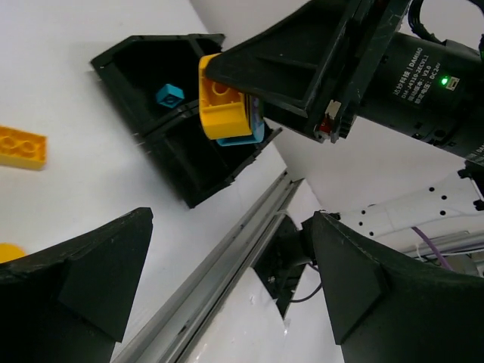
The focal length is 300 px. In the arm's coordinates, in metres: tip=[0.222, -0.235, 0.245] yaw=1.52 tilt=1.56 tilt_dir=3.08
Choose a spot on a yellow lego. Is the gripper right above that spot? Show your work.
Yellow lego: pixel (23, 149)
Spot straight below the gripper: (48, 305)
Gap right in the picture: about -0.083 m
Gap up in the picture: about 0.125 m
Picture right, in the arm's axes = (cos(yaw), sin(yaw)) = (cos(1.52), sin(1.52)) = (0.051, 0.999)
Picture up, in the arm's axes = (-sin(yaw), cos(yaw)) = (-0.999, 0.051)
Move = gap right * picture right + gap up * picture up = -0.083 * (0.051, 0.999) + 0.125 * (-0.999, 0.051) = (-0.129, -0.077) m
Target = tip + move = (0.222, -0.235) + (-0.129, -0.077) = (0.093, -0.312) m
Distance to move = sqrt((-0.129)^2 + (-0.077)^2) = 0.150 m
Lined up (within 0.02 m)? 0.150 >= 0.02, so no
